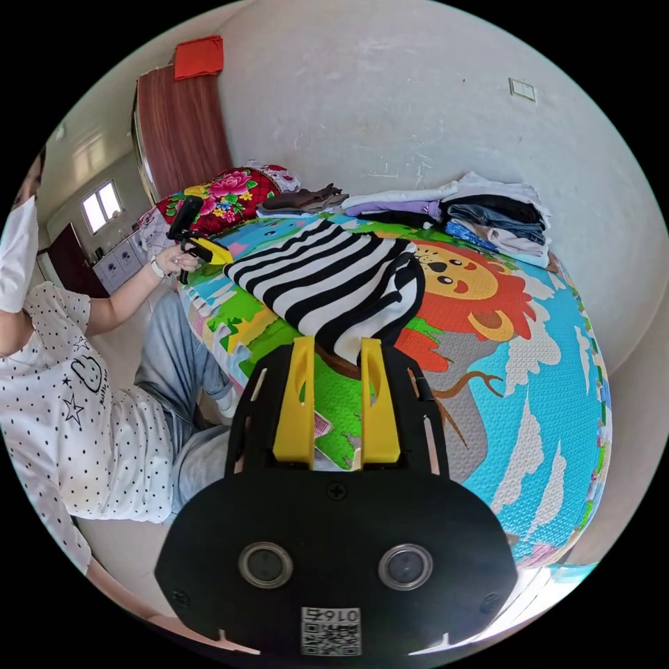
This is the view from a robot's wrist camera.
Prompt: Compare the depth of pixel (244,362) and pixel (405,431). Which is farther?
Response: pixel (244,362)

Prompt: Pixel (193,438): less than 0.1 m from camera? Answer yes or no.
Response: no

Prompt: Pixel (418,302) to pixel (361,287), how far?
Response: about 0.09 m

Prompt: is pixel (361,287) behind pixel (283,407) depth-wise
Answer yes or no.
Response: yes

